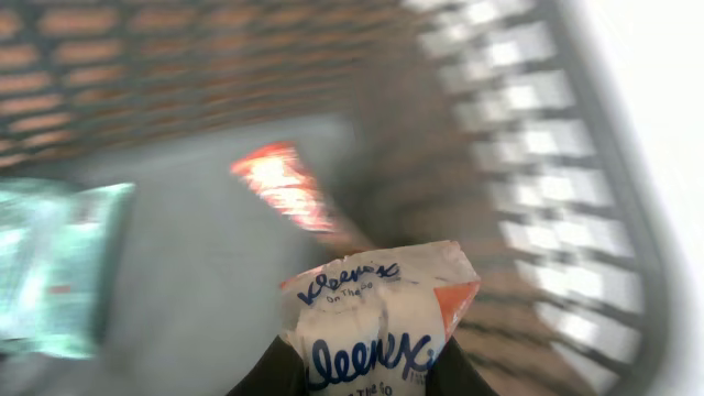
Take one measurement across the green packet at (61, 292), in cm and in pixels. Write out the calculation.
Physical span ≈ 12.3 cm
Endpoints: (59, 356), (67, 184)
Apparent span = √((67 - 59)² + (356 - 184)²) = 172 px
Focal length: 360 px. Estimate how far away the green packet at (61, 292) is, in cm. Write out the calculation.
Depth = focal length · physical span / apparent span = 360 · 12.3 / 172 = 25.7 cm
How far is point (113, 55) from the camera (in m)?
0.197
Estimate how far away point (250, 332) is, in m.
0.320
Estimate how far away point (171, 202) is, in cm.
31.5
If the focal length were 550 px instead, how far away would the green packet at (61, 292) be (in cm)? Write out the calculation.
Depth = focal length · physical span / apparent span = 550 · 12.3 / 172 = 39.3 cm
